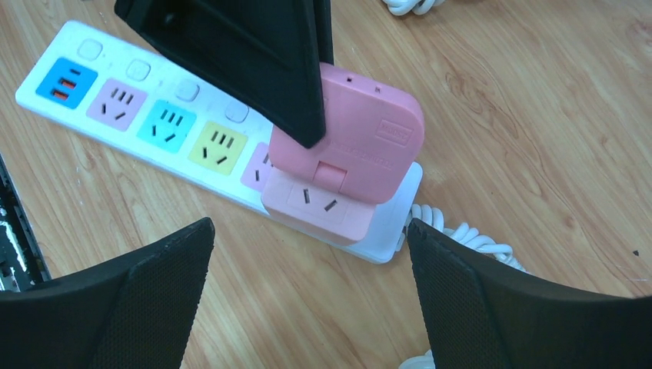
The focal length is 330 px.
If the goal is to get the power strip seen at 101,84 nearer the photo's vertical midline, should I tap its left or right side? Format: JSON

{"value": "left"}

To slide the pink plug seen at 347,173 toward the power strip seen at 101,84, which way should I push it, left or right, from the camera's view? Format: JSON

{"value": "left"}

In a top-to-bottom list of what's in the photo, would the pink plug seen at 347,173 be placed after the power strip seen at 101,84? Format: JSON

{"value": "yes"}

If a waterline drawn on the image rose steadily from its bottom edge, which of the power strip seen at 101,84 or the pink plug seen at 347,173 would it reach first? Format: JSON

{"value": "the pink plug"}

